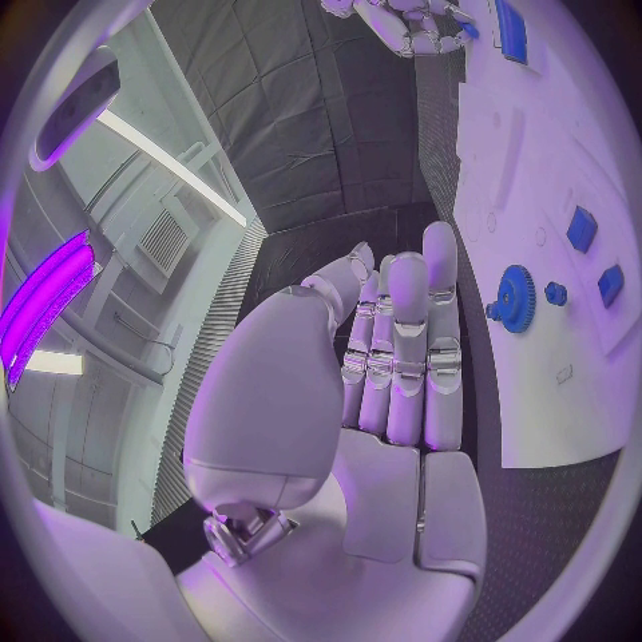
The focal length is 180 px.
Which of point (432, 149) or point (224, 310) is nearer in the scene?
point (432, 149)

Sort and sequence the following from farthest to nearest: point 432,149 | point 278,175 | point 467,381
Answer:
point 278,175 → point 467,381 → point 432,149

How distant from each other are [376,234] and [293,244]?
0.586m

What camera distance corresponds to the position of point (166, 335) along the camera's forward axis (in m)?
1.353

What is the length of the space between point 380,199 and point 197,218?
2.141 meters

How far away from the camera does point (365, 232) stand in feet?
3.487

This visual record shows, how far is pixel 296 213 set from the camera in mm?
1289

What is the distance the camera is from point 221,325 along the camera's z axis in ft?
3.755

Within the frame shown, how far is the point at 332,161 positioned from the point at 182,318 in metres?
1.628

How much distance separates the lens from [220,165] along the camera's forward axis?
2045mm

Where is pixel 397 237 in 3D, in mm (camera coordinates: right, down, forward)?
(428, -393, 960)

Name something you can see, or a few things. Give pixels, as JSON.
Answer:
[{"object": "gear", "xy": [514, 298]}]

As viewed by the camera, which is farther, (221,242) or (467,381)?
(221,242)

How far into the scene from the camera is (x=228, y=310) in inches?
46.49

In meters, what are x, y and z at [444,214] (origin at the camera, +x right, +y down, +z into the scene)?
(0.308, -0.219, 0.373)

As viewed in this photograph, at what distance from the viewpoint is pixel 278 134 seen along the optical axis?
0.910 metres

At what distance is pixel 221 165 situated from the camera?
2.051 m

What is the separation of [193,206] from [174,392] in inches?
70.44
